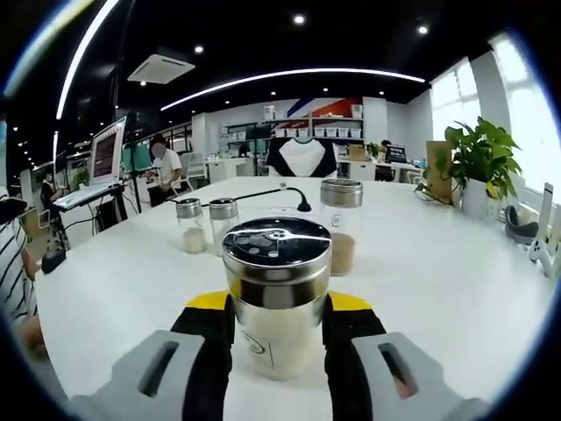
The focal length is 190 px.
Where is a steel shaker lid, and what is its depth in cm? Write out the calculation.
Location: (273, 243)
Edge pixels: (223, 243), (330, 243)
Size in pixels = 330 - 223 = 107 px
True size ≈ 4.8 cm
Distance from the camera = focal length × true size / size in pixels = 190 × 4.8 / 107 = 8.5 cm
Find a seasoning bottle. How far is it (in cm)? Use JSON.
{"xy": [188, 208], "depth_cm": 27.1}
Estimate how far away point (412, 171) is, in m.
2.31
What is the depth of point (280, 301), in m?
0.07
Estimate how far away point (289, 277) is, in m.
0.07
